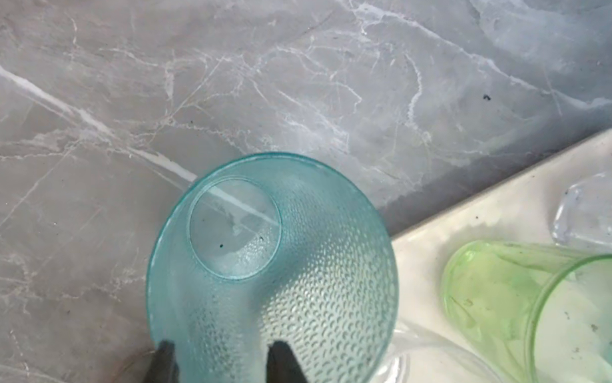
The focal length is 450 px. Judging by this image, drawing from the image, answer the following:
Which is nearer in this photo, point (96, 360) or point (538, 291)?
point (538, 291)

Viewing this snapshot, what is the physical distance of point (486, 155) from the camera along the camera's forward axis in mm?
292

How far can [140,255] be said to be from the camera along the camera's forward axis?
24.3cm

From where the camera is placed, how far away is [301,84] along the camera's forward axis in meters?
0.259

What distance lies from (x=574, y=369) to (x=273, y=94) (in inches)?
6.90

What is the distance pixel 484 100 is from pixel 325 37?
103 millimetres

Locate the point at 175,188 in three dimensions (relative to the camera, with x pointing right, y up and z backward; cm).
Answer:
(-7.4, 0.2, -24.5)

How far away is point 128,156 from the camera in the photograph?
0.237 meters

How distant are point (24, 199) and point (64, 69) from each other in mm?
70

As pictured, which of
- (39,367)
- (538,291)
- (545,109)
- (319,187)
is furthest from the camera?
(545,109)

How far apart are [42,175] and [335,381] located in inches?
6.97

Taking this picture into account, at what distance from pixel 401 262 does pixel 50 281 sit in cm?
19.5

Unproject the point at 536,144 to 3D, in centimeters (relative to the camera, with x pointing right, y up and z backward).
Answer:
(13.6, 3.0, -30.0)

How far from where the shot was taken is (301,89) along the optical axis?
25.9 cm

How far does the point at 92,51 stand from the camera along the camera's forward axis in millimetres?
226

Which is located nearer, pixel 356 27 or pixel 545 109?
pixel 356 27

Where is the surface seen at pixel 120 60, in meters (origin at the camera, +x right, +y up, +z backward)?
(-0.104, 0.068, -0.231)

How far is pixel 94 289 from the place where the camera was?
238mm

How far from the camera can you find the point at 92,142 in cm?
23.1

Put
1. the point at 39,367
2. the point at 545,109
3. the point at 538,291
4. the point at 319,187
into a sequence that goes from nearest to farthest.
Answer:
the point at 319,187 → the point at 538,291 → the point at 39,367 → the point at 545,109

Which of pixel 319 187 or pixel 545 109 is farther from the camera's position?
pixel 545 109

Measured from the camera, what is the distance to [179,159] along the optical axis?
0.244 m

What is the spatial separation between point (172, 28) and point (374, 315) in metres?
0.175
